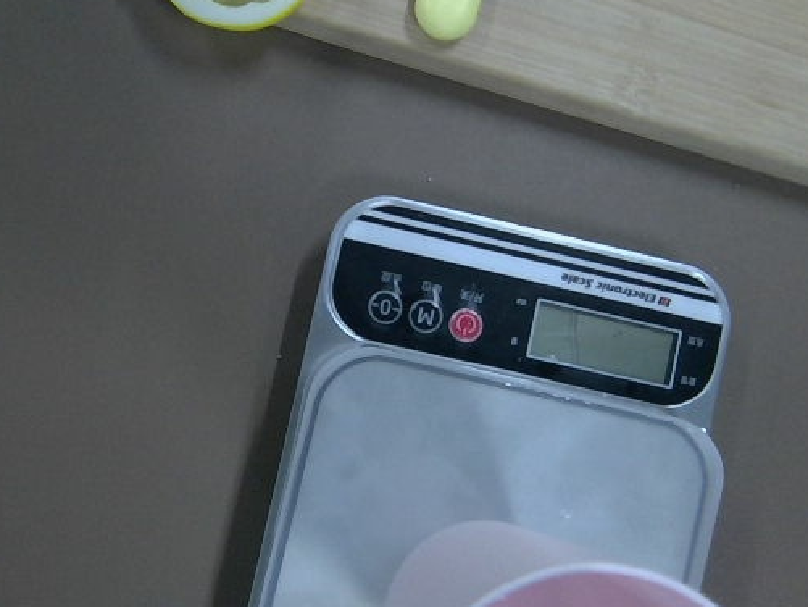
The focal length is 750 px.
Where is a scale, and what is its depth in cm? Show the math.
Location: (499, 372)
Edges: (285, 448), (709, 542)
Size in pixels = sqrt((709 - 285)**2 + (542 - 448)**2) = 434 px
Real size ~ 14.6 cm
Distance = focal length * real size / size in pixels = 750 * 14.6 / 434 = 25.2 cm
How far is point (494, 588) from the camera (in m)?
0.171
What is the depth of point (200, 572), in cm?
27.5
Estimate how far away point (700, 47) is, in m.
0.275
